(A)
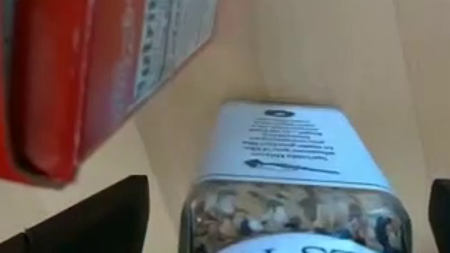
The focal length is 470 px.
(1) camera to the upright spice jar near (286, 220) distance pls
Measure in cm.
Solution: 7.8
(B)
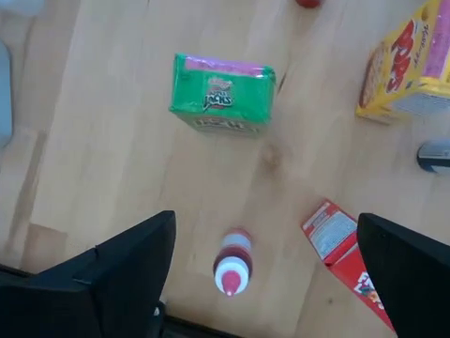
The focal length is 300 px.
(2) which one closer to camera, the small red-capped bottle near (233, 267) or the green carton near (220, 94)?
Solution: green carton
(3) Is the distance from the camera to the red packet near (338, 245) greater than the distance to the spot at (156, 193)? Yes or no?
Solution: no
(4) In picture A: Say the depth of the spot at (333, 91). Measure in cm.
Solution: 15.9
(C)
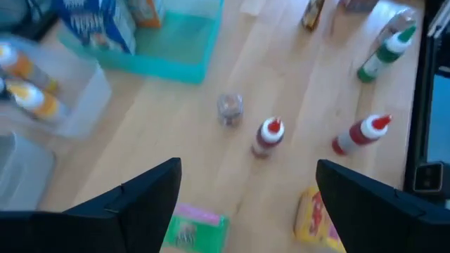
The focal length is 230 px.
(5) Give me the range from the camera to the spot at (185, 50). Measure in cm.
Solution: 44.6
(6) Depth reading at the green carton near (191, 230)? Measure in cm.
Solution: 21.9
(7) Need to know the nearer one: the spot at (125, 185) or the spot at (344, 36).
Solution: spot at (125, 185)
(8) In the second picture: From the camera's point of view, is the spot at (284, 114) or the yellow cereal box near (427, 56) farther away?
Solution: spot at (284, 114)
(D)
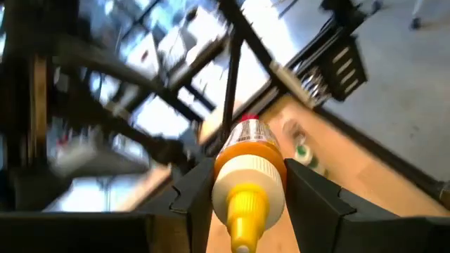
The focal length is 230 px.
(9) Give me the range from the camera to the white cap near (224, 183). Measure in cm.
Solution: 8.3
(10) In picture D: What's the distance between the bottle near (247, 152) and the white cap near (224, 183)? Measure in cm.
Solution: 2.1
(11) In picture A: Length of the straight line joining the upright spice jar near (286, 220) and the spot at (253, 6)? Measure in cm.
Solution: 9.3
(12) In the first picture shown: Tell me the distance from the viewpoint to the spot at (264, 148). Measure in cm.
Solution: 10.7
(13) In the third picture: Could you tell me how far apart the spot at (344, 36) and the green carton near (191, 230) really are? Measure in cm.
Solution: 46.8
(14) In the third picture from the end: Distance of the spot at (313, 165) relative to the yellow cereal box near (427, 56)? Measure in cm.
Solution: 15.3
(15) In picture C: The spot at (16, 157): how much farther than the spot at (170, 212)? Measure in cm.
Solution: 20.1
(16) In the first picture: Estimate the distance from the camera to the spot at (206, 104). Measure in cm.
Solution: 16.3
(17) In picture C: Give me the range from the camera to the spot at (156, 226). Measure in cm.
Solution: 8.0
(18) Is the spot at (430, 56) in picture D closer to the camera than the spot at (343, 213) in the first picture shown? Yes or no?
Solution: no
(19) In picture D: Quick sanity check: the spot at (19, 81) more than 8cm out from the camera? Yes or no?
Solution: yes
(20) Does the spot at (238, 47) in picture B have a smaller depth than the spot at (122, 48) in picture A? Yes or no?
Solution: no
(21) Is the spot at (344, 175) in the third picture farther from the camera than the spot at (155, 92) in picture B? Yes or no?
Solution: no
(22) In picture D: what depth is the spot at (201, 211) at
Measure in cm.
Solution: 7.3
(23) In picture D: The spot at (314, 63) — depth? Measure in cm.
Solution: 62.8
